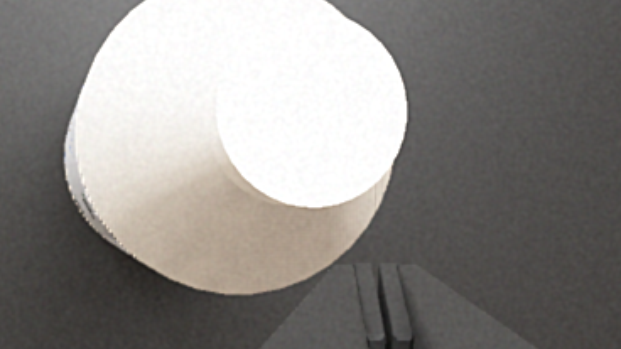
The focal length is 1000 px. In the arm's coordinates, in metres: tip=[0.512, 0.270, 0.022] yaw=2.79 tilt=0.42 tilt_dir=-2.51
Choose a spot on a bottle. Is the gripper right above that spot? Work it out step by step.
Bottle: at (264, 128)
Spot straight below the gripper: (255, 258)
Gap right in the picture ≈ -0.007 m
Gap up in the picture ≈ 0.022 m
Picture right, in the arm's axes = (cos(yaw), sin(yaw)) = (cos(2.79), sin(2.79)) = (-0.939, 0.344)
Picture up, in the arm's axes = (-sin(yaw), cos(yaw)) = (-0.344, -0.939)
Move = gap right × picture right + gap up × picture up = -0.007 × (-0.939, 0.344) + 0.022 × (-0.344, -0.939) = (-0.001, -0.023) m
New position = tip + move = (0.512, 0.270) + (-0.001, -0.023) = (0.511, 0.247) m
Distance to move = √((-0.001)² + (-0.023)²) = 0.023 m
Lined up (within 0.02 m)? 0.023 ≥ 0.02, so no
